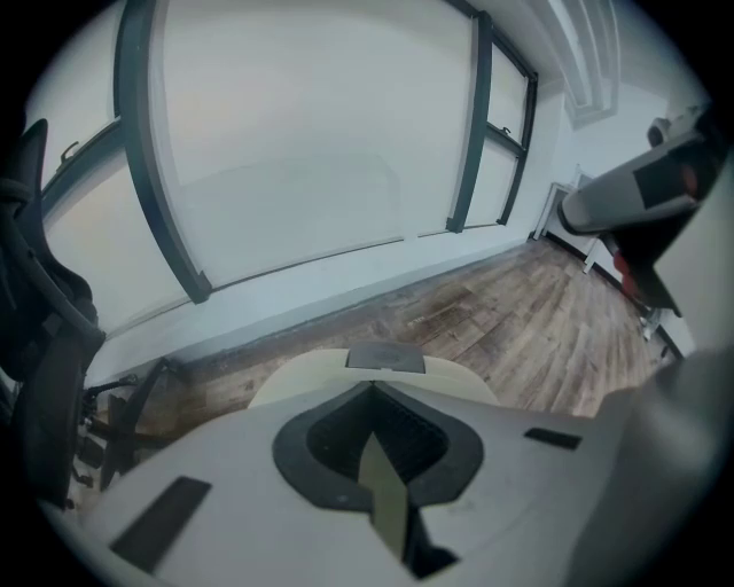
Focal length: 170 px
I need to know which of the spot at column 406, row 266 and the spot at column 486, row 213 is farther from the camera. -> The spot at column 486, row 213
Estimate, in the real 3D scene, the distance from the spot at column 406, row 266 to the spot at column 518, row 224. Give it in m. No need to be exact. -> 1.59 m
Let me know the depth of the spot at column 385, row 217. Give it in m. No need to be exact. -> 0.92 m
Compare the depth of the spot at column 295, row 284 and the spot at column 447, row 261. Which is farther? -> The spot at column 447, row 261
